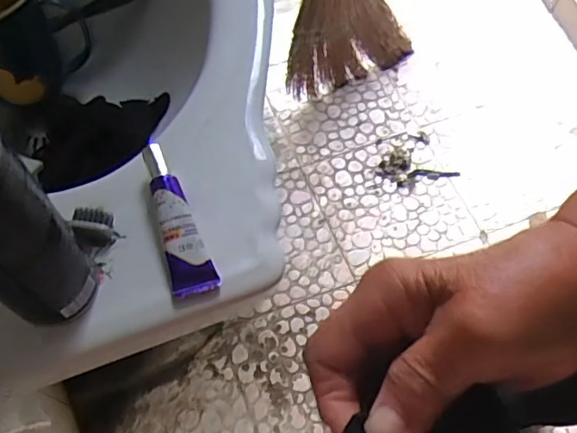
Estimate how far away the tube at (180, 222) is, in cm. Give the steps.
Endpoints: (156, 142), (195, 297)
Real size ≈ 9.5 cm
Size in pixels = √((195 − 156)² + (297 − 142)²) = 160 px
Focal length ≈ 540 px
Depth = focal length × real size / size in pixels = 540 × 9.5 / 160 = 32.1 cm
